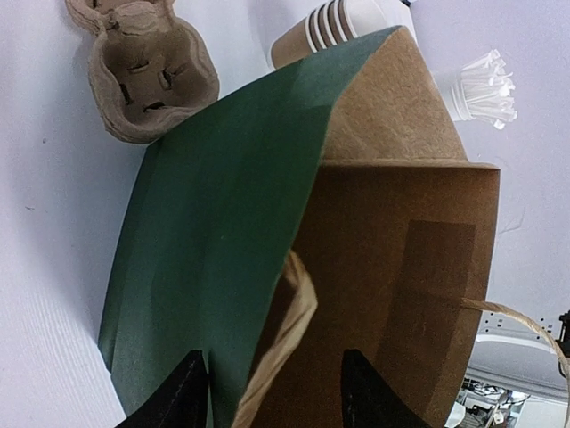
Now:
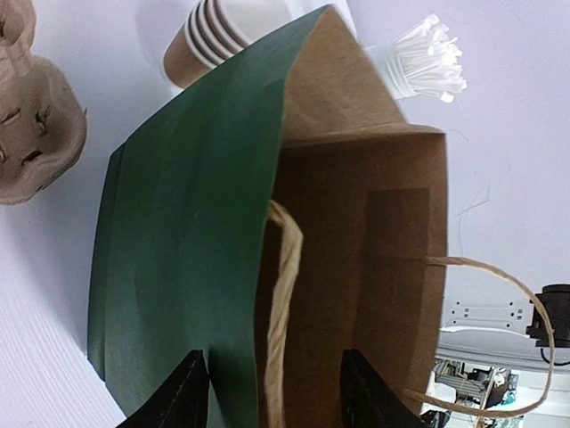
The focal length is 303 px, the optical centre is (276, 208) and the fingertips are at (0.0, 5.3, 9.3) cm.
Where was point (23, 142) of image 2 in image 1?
[148, 91]
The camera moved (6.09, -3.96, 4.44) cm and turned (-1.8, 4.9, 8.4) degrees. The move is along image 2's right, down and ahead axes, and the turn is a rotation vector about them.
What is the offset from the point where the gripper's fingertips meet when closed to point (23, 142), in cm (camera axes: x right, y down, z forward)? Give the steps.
Match in image 1: (148, 91)
Lens distortion: too large to triangulate
Depth ≈ 19.2 cm
Right of the camera ≈ -21.7 cm
Down from the camera ≈ -5.7 cm
From the fingertips = (right, down, depth) − fingertips = (-21.7, -5.7, 19.2) − (0.0, 5.3, 9.3) = (-21.7, -11.0, 9.9) cm
Would the fingertips close on that exact spot? no
